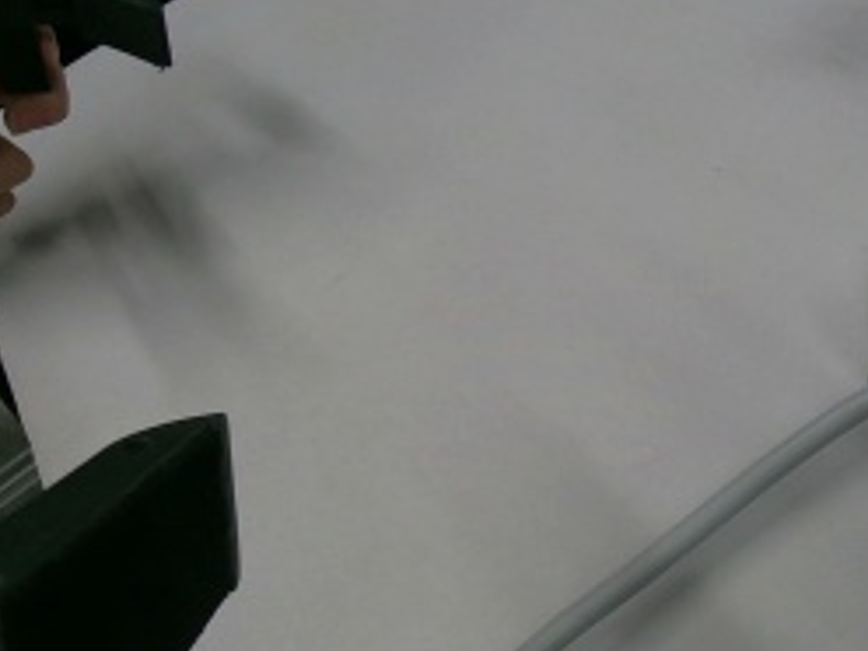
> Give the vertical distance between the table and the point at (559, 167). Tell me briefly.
It's 0.0 centimetres up.
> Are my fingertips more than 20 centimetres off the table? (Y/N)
N
